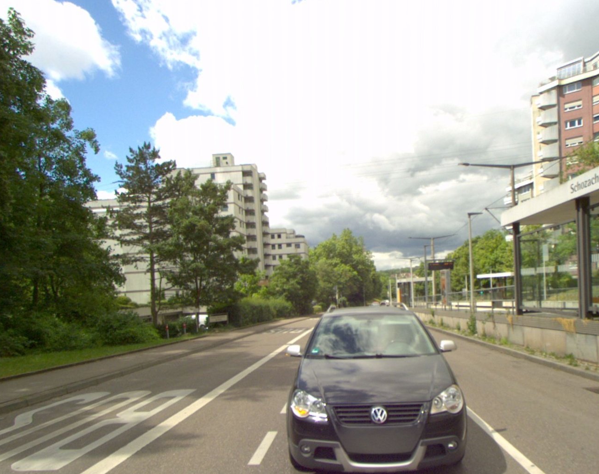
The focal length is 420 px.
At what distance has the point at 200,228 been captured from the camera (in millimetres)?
24211

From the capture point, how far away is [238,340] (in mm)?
20457

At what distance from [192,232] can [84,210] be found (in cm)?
536

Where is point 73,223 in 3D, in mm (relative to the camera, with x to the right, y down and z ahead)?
(-13284, -599, 27607)

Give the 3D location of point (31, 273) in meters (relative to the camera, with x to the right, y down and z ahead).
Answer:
(-10.10, 1.53, 17.47)

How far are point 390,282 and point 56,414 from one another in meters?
61.2

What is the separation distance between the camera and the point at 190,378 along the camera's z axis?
393 inches

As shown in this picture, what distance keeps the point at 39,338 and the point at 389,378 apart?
1826cm

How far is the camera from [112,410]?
720 cm

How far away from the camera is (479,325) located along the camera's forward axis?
49.5 feet

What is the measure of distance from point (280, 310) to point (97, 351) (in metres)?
27.9

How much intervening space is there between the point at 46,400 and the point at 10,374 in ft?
11.6

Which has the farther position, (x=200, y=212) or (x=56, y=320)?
(x=200, y=212)

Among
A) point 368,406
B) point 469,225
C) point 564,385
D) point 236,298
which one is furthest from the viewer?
point 236,298

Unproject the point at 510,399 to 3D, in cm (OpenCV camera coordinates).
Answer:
(348, 262, 624)

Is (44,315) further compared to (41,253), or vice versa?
(44,315)

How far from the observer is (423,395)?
3.38 meters

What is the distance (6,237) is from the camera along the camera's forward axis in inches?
620

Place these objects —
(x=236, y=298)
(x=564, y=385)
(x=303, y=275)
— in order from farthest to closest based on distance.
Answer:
(x=303, y=275) > (x=236, y=298) > (x=564, y=385)

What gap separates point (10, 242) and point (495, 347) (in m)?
16.4

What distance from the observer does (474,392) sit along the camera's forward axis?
6808mm

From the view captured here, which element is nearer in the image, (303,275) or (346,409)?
(346,409)

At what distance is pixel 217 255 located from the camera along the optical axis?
1017 inches
